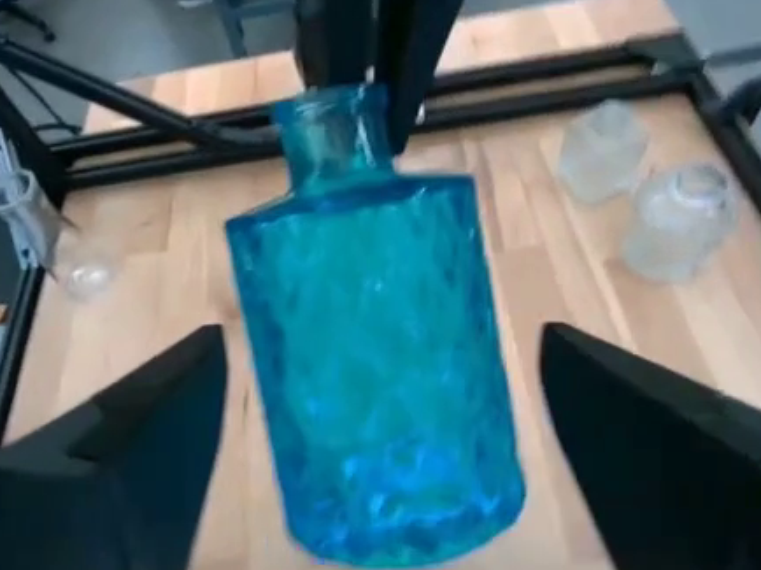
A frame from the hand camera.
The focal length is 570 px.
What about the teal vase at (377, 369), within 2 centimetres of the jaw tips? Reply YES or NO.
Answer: YES
